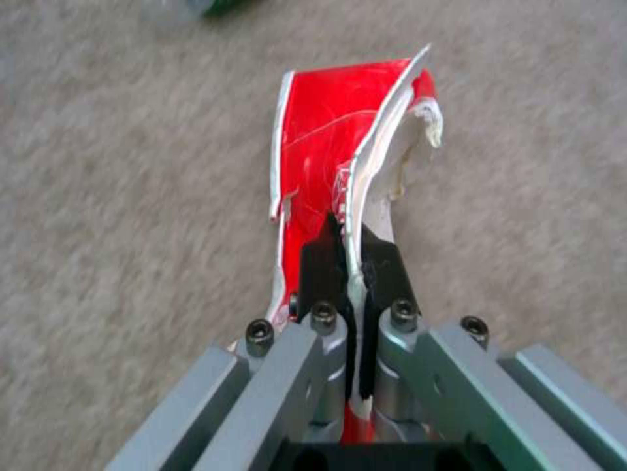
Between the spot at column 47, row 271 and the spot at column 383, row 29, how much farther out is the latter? 91 mm
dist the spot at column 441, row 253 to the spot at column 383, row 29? 138 mm
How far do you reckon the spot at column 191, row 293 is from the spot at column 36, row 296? 65 mm
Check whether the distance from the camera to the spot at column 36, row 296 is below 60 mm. no
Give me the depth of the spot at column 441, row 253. 169 mm
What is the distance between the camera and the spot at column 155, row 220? 157 mm
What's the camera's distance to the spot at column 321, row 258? 111 mm
